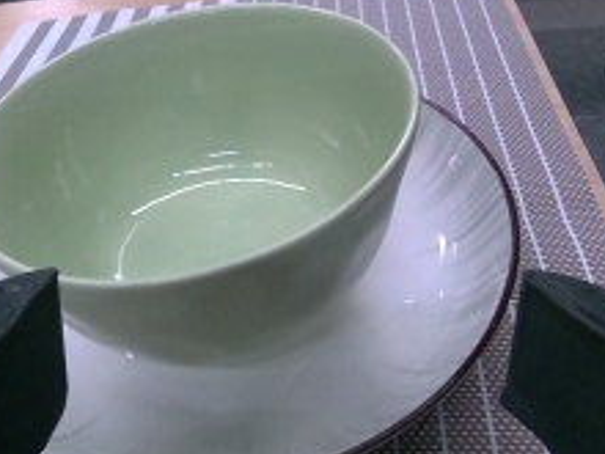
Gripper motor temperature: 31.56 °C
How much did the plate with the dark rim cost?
I can't tell the plate's price from a photo.
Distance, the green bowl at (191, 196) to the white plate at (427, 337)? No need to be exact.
10 cm.
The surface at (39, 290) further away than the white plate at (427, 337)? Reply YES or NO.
NO.
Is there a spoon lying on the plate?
No, there's no spoon on the plate.
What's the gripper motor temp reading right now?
The gripper motor temperature reads 31.56 °C.
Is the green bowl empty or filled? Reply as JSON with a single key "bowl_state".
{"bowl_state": "empty"}
